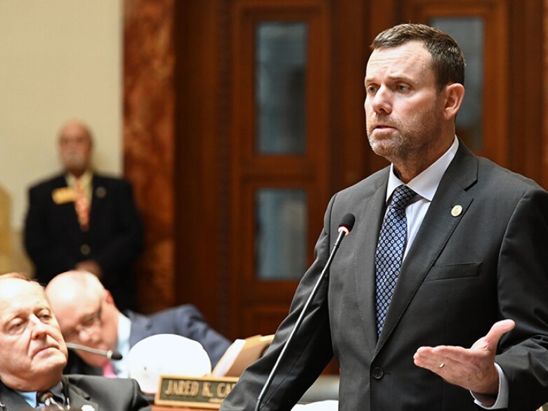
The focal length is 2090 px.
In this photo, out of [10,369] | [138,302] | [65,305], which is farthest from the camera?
[138,302]

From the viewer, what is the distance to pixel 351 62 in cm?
1502

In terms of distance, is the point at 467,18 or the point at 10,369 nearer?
the point at 10,369

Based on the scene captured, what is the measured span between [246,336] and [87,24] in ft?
8.50

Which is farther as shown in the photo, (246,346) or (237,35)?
(237,35)

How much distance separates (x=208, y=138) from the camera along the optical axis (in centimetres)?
1533

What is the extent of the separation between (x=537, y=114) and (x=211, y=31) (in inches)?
97.0

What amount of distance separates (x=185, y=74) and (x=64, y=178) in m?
1.34

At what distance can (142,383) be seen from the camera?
25.4 ft

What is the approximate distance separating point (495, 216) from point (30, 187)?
32.7 ft

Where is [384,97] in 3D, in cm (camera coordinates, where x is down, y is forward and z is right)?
(-26, 502, 27)

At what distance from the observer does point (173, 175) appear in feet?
48.8

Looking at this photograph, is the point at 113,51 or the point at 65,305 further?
the point at 113,51

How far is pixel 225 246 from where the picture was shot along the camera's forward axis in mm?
15390

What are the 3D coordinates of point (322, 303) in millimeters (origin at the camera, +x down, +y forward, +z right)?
(253, 5375, 124)

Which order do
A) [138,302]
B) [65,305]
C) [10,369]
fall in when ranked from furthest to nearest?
[138,302] → [65,305] → [10,369]

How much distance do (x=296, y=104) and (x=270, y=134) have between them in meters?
0.31

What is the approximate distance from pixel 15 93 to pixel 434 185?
10.3 metres

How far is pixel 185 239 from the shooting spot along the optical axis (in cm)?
1535

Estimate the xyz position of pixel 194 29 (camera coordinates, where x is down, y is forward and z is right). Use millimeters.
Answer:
(-1287, 15288, -579)

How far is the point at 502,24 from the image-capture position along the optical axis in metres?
14.7

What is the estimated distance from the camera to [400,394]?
15.9 feet

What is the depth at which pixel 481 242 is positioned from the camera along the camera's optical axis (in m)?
4.80
